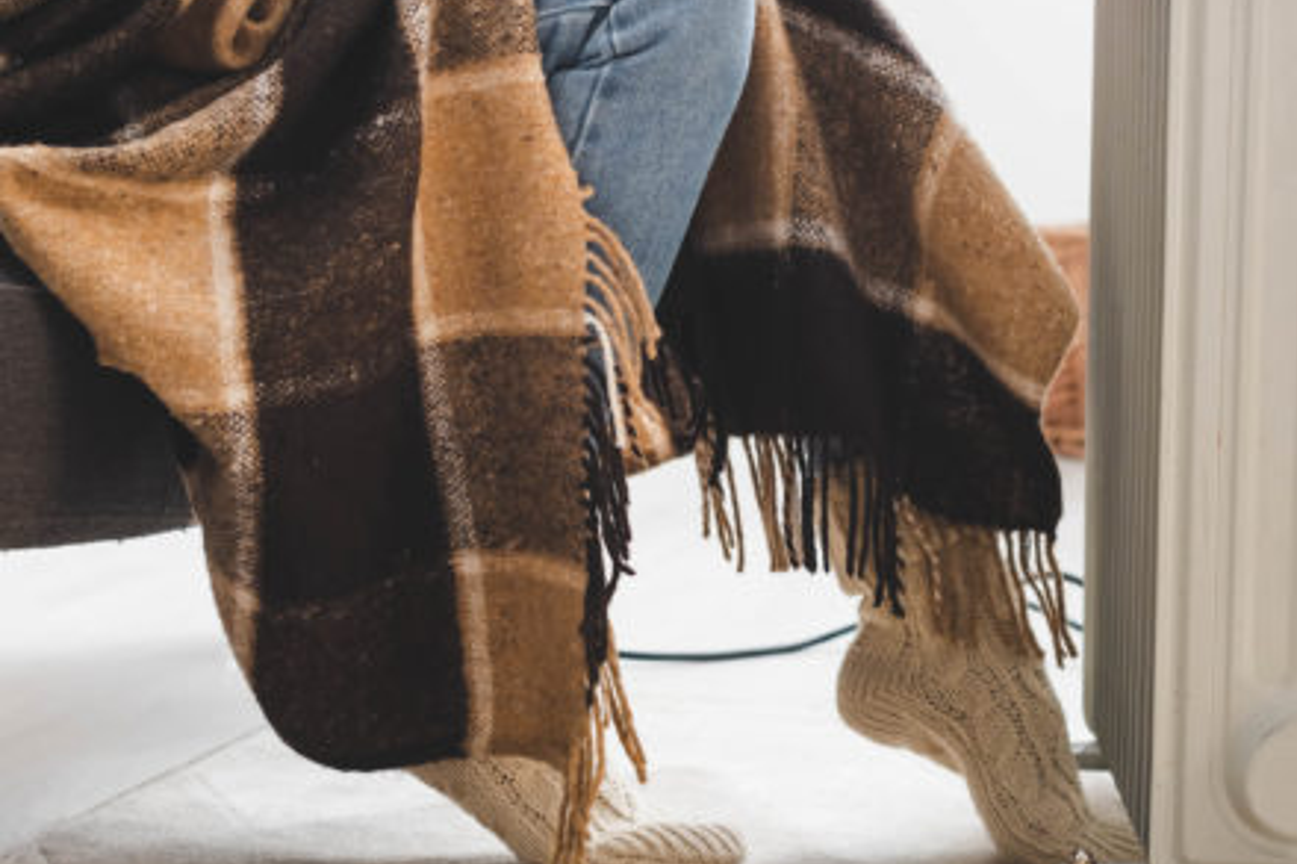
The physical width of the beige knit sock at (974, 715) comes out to 0.08 meters.
